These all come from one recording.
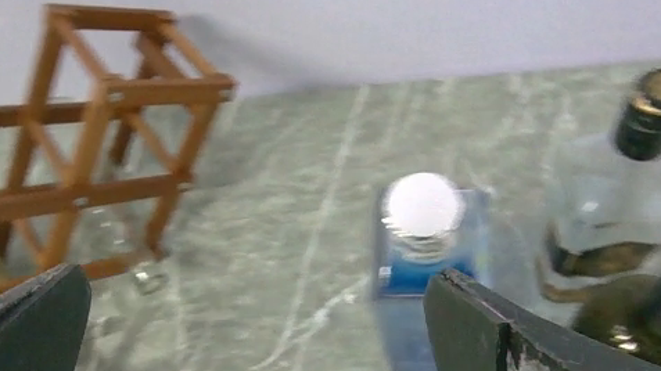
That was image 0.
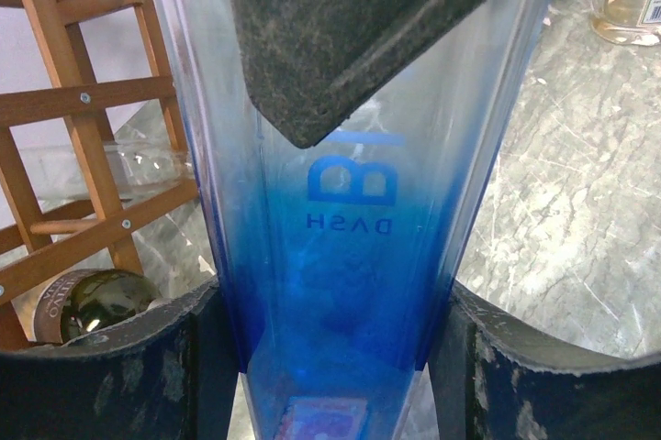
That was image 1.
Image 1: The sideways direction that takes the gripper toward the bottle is right.
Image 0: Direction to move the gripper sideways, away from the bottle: left.
